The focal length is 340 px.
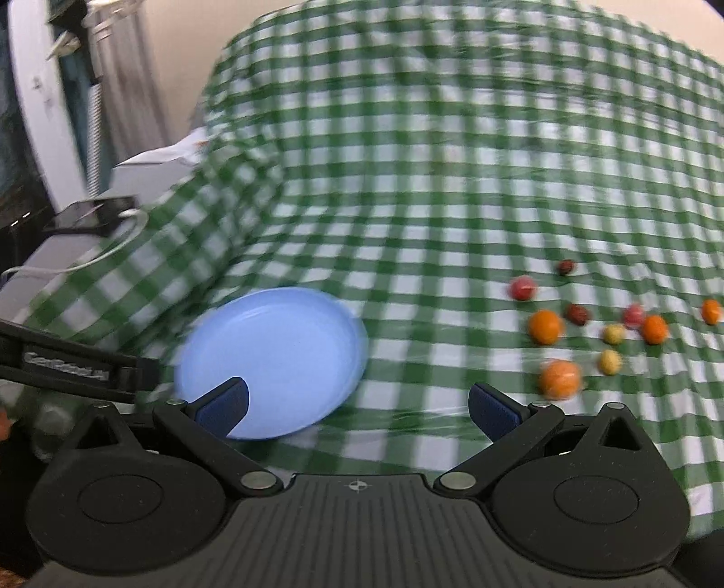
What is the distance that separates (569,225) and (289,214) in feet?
1.616

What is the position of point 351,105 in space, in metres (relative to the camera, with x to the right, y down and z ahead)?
(-0.015, -0.363, 0.551)

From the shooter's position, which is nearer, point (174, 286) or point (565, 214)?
point (174, 286)

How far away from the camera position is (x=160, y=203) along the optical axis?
38.7 cm

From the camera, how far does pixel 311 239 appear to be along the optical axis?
1.731 feet

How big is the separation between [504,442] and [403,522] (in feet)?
0.117

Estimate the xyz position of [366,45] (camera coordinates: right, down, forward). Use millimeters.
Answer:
(12, -474, 496)

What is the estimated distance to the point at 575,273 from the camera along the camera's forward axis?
404mm

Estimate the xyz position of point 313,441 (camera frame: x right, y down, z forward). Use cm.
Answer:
(-4.1, 12.4, 27.8)

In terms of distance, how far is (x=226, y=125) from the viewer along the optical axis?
1.826ft

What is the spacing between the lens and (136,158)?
1.452 ft

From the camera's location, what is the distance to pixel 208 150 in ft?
1.392

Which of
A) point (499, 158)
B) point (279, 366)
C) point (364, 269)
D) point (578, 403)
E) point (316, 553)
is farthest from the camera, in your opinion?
point (499, 158)

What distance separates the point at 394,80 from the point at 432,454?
1.936 ft

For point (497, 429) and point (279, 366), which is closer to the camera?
point (497, 429)

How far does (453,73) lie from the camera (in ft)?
1.605

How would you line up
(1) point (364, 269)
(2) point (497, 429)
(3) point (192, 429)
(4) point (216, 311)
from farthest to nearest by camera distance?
(1) point (364, 269) → (4) point (216, 311) → (2) point (497, 429) → (3) point (192, 429)

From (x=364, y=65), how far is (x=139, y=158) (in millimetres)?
435

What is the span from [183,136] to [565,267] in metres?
1.108

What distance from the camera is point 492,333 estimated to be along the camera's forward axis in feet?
1.151

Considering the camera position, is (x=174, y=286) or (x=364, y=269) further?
(x=364, y=269)

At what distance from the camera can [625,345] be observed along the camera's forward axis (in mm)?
305

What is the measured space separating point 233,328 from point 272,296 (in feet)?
0.201
